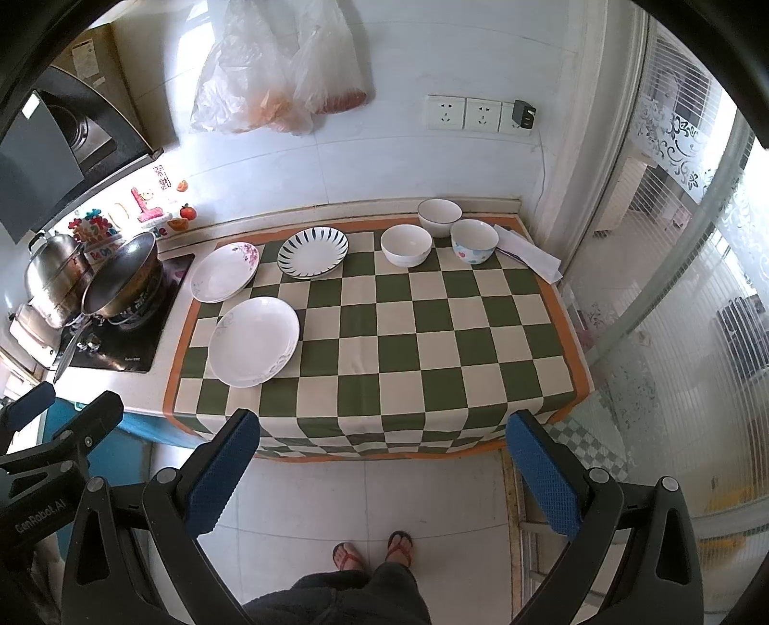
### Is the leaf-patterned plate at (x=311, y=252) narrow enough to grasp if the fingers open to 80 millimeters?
no

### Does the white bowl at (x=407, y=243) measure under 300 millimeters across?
yes

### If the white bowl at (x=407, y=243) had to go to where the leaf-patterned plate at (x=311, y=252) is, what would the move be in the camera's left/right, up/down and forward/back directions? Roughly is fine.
248 millimeters left, 13 millimeters down, 26 millimeters forward

